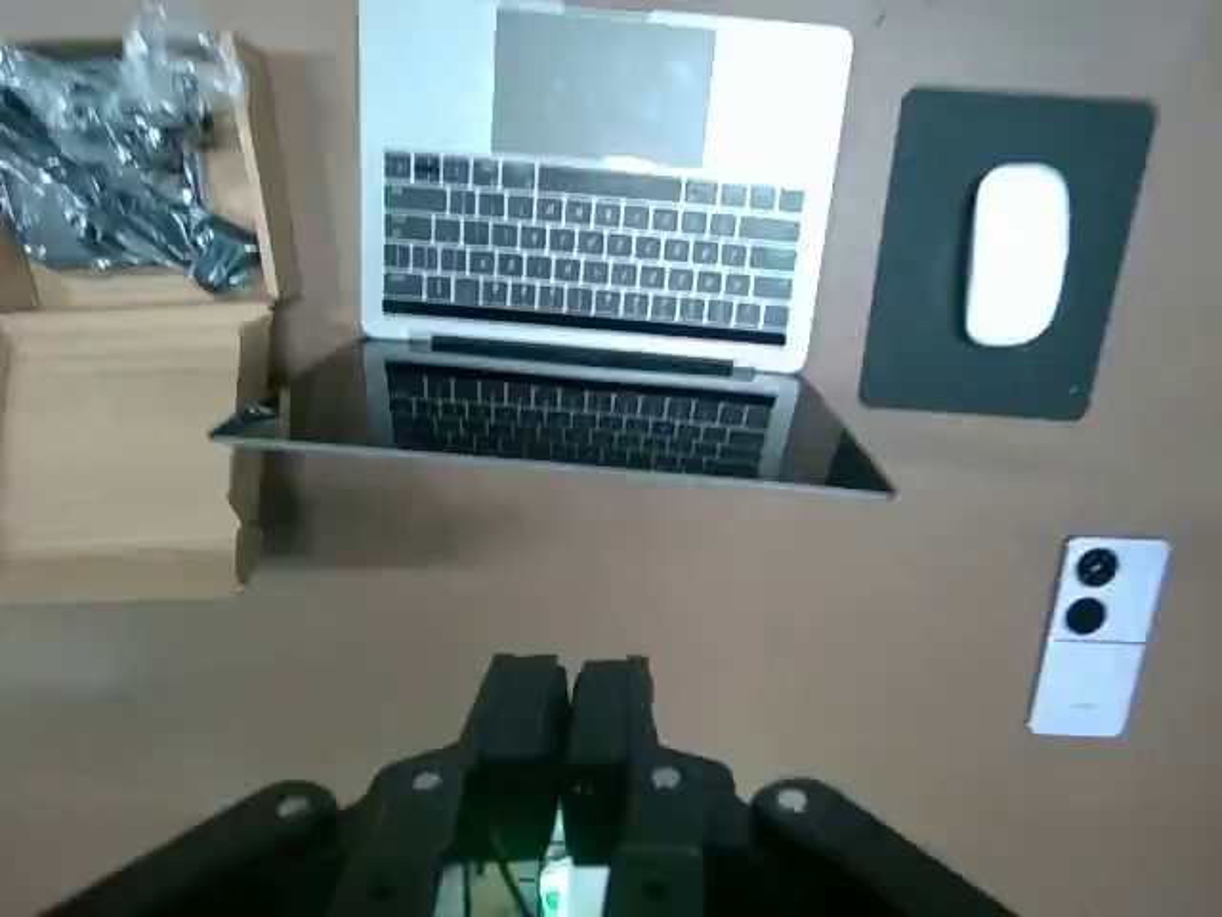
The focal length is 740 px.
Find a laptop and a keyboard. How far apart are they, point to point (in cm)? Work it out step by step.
Laptop: pixel (596, 186), depth ≈ 47.7 cm
Keyboard: pixel (503, 239), depth ≈ 48.7 cm
Gap across the image ≈ 7.0 cm
Depth gap = 48.7 − 47.7 = 1.0 cm
Total distance = √(gap across the image² + depth gap²) = √(7.0² + 1.0²) = 7.1 cm
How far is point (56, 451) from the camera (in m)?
0.467
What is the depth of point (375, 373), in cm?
42.6
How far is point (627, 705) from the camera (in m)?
0.125
